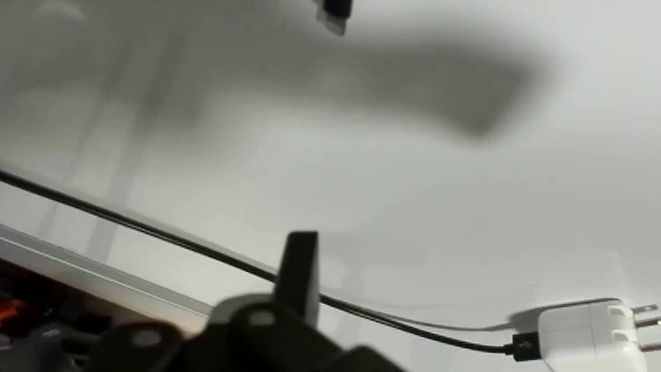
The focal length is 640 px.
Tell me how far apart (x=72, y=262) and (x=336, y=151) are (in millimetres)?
176

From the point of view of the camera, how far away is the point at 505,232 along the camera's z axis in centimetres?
27.8

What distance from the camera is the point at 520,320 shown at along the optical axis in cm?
34.4

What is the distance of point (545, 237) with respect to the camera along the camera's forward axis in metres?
0.277

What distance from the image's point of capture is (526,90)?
0.209 meters

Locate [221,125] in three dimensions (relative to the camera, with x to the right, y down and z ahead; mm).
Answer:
(-40, -22, 243)

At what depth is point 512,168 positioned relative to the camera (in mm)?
242

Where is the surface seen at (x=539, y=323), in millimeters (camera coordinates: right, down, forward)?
(107, 71, 324)

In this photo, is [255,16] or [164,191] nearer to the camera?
[255,16]

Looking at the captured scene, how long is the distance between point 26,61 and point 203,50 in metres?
0.064

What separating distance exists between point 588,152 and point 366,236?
0.348 ft

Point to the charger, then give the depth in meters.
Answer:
(591, 342), 0.303 meters

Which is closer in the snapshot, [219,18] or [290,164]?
[219,18]

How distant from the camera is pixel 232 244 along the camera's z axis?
0.314 metres

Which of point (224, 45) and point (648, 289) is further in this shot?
point (648, 289)

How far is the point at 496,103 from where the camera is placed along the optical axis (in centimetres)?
21.5

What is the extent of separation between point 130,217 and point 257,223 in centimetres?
5.9

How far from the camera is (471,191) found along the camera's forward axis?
257 mm
